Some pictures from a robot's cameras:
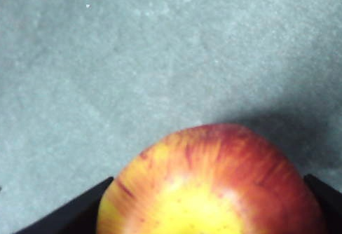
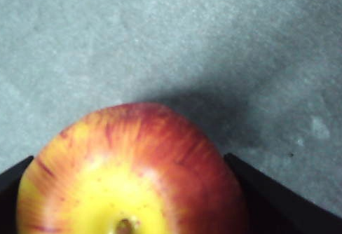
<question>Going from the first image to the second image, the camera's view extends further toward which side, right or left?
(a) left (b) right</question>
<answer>(b)</answer>
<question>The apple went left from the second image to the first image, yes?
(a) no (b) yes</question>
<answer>(a)</answer>
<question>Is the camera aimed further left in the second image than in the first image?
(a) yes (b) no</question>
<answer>(b)</answer>
